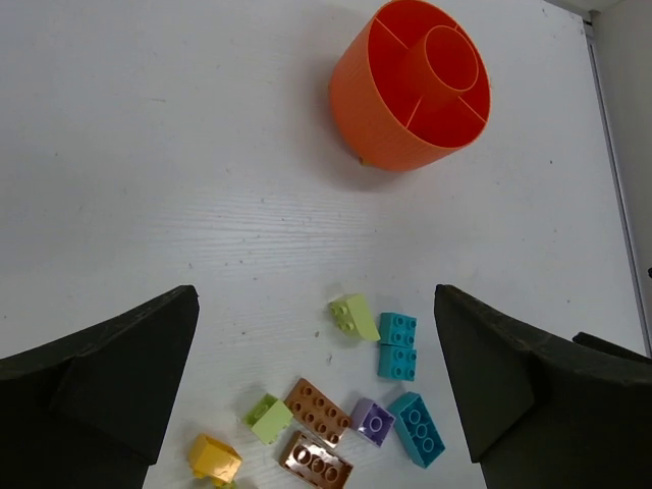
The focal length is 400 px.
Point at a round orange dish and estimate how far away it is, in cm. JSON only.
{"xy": [411, 94], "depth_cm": 35.9}
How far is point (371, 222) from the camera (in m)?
0.425
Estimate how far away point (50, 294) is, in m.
0.289
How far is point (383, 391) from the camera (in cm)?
40.0
